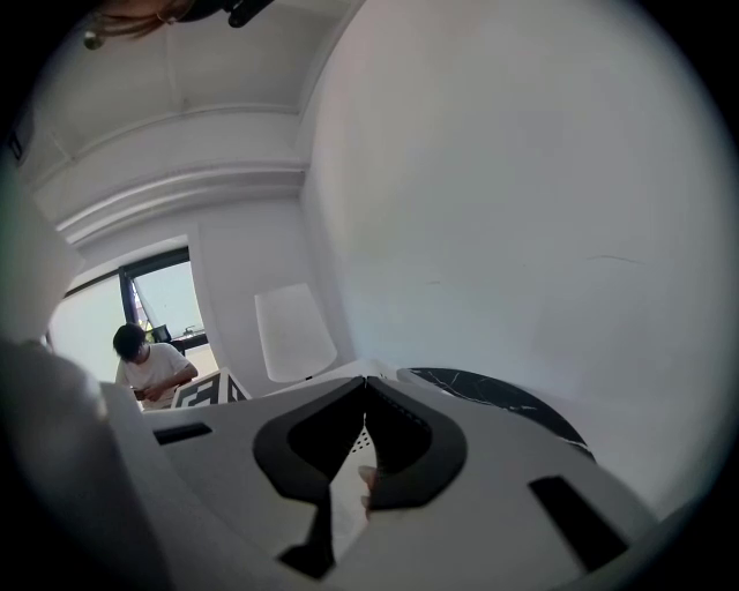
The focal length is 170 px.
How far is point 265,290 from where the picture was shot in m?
1.376

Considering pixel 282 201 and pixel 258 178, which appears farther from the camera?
pixel 282 201

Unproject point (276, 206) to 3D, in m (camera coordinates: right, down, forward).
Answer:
(-0.872, -0.816, 1.419)

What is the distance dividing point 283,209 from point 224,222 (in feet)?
1.783

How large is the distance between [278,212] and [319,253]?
2.075 ft

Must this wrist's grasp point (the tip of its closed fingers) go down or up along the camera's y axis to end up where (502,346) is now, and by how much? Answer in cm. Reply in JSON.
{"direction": "down", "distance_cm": 8.7}

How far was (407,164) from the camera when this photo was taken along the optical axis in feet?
1.569

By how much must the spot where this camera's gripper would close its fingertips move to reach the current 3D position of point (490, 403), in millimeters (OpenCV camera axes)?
(305, 221, 234)

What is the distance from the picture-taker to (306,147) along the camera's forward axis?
1.097 metres

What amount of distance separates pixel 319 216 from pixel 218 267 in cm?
95.2

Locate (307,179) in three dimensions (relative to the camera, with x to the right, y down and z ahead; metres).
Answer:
(-0.492, -0.902, 1.197)

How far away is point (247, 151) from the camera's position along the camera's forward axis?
1.159 metres

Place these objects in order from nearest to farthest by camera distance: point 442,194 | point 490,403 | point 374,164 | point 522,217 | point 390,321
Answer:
point 522,217, point 490,403, point 442,194, point 374,164, point 390,321

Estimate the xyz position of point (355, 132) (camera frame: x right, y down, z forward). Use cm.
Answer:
(-6.7, -72.8, 62.0)

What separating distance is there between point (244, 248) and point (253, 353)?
908 mm

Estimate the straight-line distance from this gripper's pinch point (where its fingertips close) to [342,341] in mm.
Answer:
1332

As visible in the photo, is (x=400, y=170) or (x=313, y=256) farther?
(x=313, y=256)

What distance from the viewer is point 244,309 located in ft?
4.205

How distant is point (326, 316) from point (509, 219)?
149.7cm

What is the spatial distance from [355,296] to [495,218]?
31.02 inches

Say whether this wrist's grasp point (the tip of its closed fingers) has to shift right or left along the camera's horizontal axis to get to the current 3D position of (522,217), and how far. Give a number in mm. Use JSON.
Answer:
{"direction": "right", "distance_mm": 328}

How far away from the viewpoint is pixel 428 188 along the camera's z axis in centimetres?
44.8

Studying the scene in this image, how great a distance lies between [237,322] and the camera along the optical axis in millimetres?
1245

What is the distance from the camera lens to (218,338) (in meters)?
1.154

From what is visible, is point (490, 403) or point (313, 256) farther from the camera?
point (313, 256)

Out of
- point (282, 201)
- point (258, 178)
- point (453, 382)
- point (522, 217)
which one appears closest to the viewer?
point (522, 217)

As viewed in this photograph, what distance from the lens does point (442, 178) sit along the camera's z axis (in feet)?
1.320
